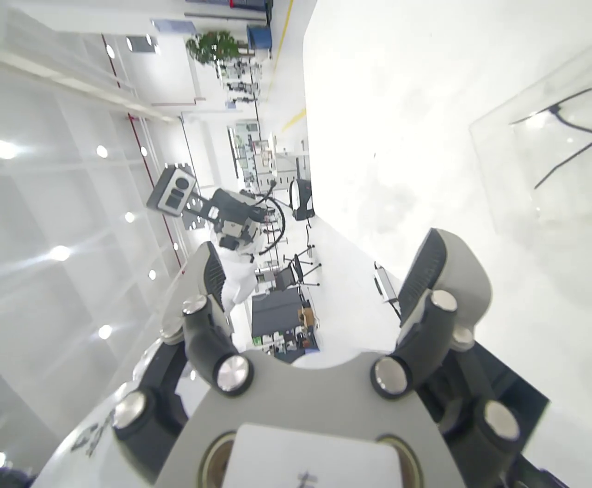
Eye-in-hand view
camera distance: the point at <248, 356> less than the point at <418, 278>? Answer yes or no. Yes.
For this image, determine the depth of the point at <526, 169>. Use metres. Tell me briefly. I'd say 0.167 m.
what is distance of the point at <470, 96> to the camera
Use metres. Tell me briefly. That's 0.200 m.
